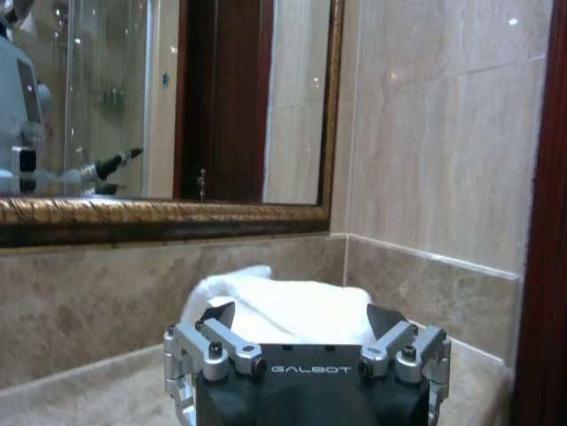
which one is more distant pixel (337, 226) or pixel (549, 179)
Pixel (337, 226).
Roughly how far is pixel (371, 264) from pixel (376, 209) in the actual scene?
10.5cm.
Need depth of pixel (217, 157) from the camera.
138.9cm.
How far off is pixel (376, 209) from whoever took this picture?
72.2cm.
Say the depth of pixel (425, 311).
61.3cm.
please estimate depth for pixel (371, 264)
71.0cm.
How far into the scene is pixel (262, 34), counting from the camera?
105.0cm.
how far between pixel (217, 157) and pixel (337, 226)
81.4cm.
